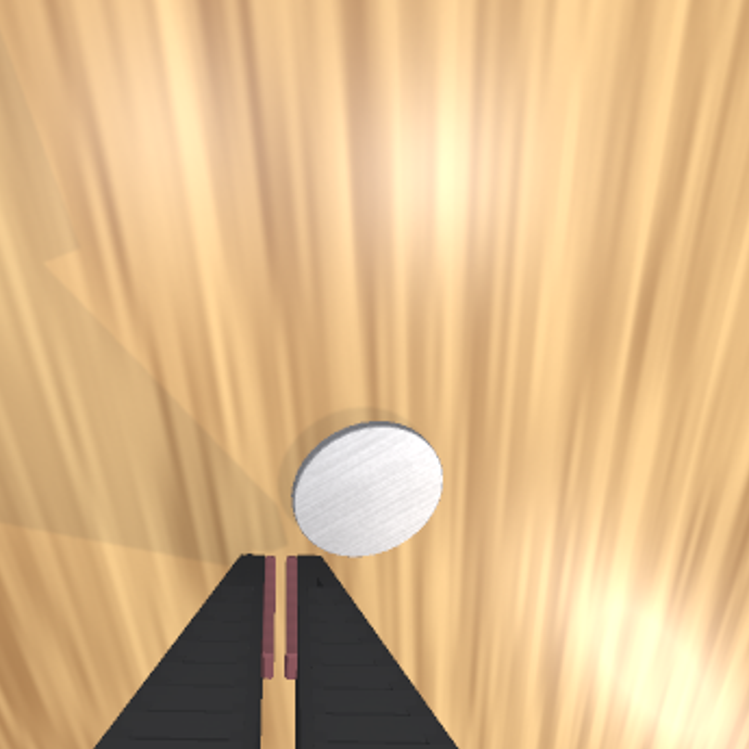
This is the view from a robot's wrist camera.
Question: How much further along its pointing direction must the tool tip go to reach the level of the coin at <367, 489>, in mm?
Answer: 7 mm

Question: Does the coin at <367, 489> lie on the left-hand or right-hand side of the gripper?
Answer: Right

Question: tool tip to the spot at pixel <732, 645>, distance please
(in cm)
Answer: 11.2 cm

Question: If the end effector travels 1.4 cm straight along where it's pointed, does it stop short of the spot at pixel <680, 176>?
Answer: Yes

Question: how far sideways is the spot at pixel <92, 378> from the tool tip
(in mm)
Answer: Left: 26 mm

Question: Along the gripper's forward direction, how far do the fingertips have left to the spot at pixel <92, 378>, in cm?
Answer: 0.5 cm

